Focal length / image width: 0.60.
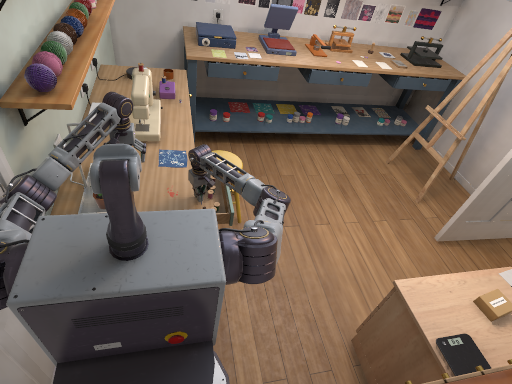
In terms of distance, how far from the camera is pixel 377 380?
161.2cm

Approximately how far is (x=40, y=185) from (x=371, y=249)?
2.150m

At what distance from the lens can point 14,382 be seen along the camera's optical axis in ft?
3.170

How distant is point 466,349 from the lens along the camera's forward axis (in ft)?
4.062

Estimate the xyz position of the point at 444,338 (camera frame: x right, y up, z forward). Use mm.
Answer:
(752, -584, 1257)

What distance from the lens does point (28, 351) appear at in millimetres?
1070

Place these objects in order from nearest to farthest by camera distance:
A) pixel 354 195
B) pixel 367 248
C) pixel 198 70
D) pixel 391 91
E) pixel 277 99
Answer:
pixel 367 248 < pixel 354 195 < pixel 198 70 < pixel 277 99 < pixel 391 91

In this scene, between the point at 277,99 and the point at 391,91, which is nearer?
the point at 277,99

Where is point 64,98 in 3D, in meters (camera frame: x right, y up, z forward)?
(-0.591, 0.289, 0.973)

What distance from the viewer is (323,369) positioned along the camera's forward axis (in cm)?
170.9

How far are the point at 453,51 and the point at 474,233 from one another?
6.309 feet

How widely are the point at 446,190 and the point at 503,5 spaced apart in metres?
1.667

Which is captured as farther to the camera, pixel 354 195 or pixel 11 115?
pixel 354 195

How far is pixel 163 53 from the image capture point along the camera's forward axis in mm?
2899

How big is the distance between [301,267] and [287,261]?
0.338 feet

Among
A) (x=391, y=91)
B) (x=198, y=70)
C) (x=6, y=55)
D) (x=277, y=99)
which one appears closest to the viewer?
(x=6, y=55)

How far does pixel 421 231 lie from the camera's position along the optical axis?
2.607 meters

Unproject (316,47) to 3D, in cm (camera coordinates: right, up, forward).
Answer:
(53.4, 127.6, 278.4)

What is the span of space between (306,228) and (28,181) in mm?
1896

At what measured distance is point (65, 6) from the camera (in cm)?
153.0

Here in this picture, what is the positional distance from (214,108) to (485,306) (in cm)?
261.3

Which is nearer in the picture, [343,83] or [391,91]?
[343,83]

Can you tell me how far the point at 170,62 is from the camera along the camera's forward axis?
2.968 meters
